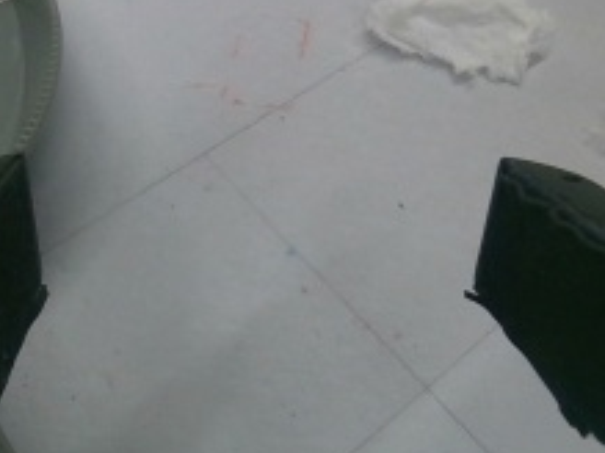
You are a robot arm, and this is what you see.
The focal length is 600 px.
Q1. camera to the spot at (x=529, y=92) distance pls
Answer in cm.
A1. 20.8cm.

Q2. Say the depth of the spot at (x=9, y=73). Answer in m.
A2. 0.193m.

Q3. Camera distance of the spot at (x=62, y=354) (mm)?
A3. 147mm.

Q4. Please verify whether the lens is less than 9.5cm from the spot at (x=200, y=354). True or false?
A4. False.

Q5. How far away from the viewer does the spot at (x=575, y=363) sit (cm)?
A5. 9.0cm.

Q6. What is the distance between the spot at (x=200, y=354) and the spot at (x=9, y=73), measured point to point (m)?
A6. 0.119m.

